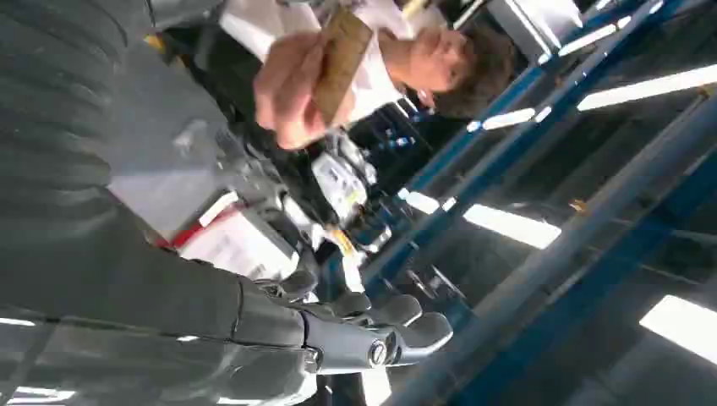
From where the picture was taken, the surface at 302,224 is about 2.09 metres away.
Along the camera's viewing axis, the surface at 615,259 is 2.16 metres out.
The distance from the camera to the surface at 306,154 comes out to 2.10 metres.
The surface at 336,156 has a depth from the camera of 2.18 metres.
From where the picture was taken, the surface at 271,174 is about 2.04 metres away.
